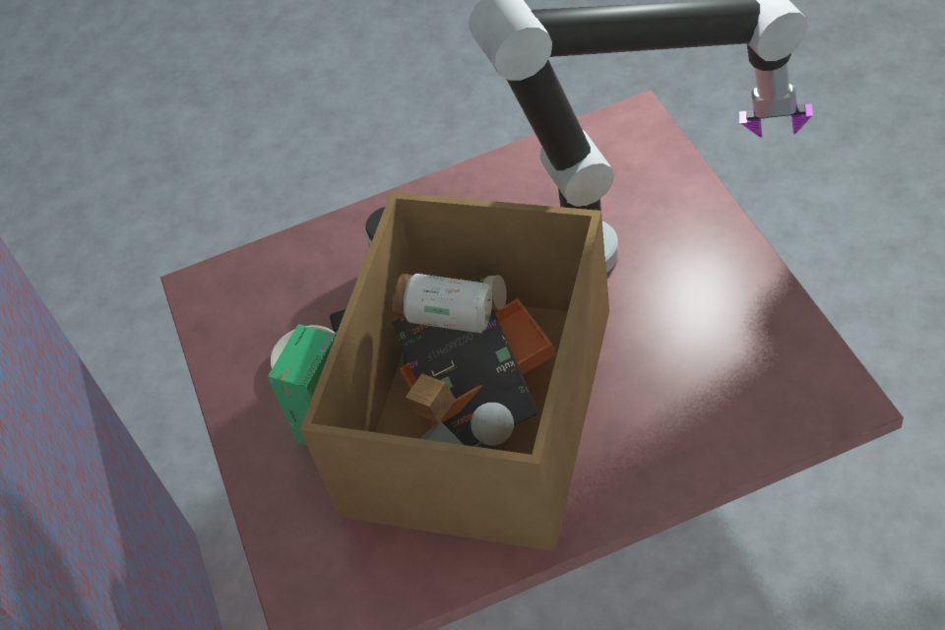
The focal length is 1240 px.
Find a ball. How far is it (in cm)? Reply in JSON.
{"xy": [492, 423], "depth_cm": 160.8}
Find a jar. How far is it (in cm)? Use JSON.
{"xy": [443, 302], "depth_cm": 162.3}
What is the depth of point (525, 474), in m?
1.462
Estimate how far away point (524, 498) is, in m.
1.510
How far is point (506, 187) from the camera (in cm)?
202.0
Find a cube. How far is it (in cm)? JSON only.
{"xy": [430, 398], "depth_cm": 159.4}
